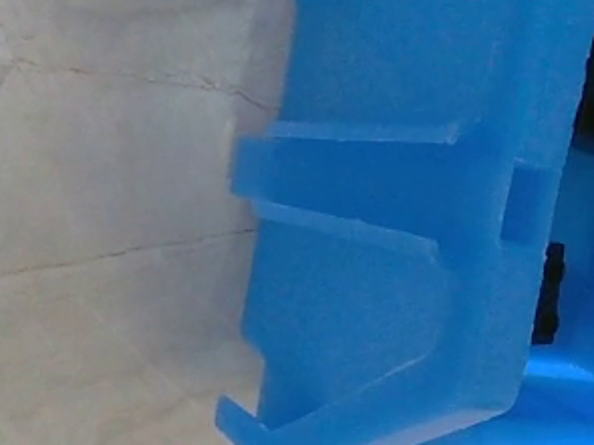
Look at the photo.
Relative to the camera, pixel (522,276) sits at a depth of 12.1 cm.
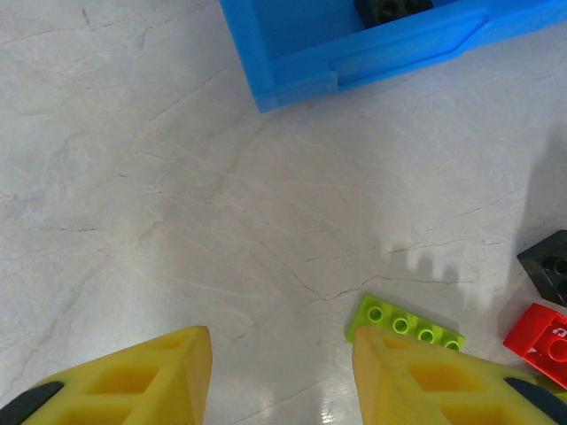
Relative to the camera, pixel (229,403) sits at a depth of 22.4 cm.
